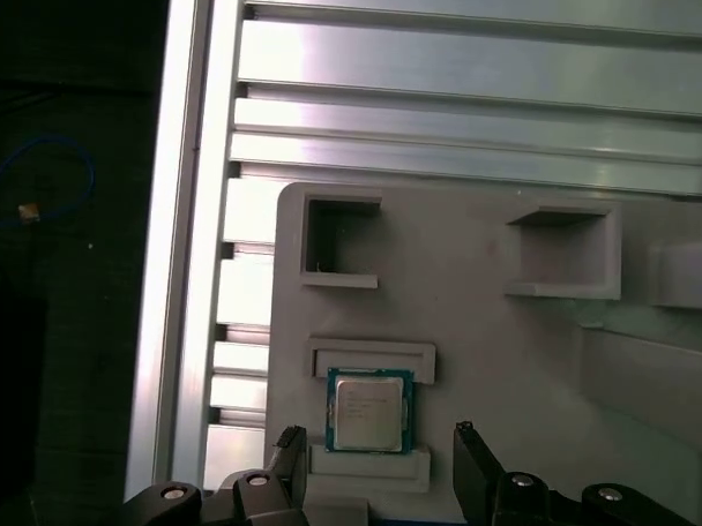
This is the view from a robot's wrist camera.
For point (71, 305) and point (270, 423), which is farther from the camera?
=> point (71, 305)
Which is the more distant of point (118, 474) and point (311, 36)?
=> point (118, 474)
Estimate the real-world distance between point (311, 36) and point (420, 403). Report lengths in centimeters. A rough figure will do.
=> ~19 cm
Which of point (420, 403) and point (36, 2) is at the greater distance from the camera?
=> point (36, 2)
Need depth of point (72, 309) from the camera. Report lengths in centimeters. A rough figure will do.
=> ~108 cm
